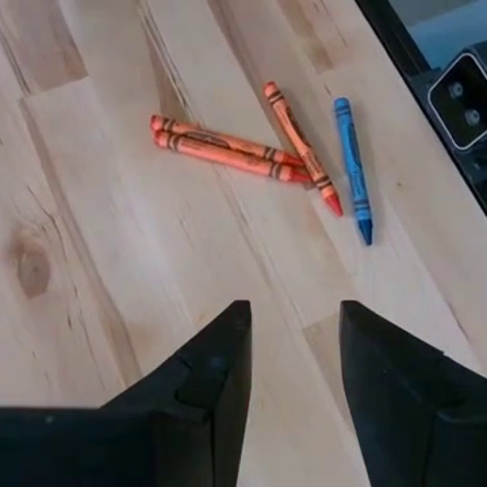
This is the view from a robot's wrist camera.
[request] Quick one: is the gripper right or left of the orange crayon at (177, 142) in the frame?
[reply] right
[request] is the blue crayon at (342, 106) on the left or right of the robot's hand in this shot?
[reply] right
[request] Does a forward move of 8 in leave the gripper's fingertips short of the orange crayon at (177, 142)? Write 1 for yes and 0 for no.
[reply] 0
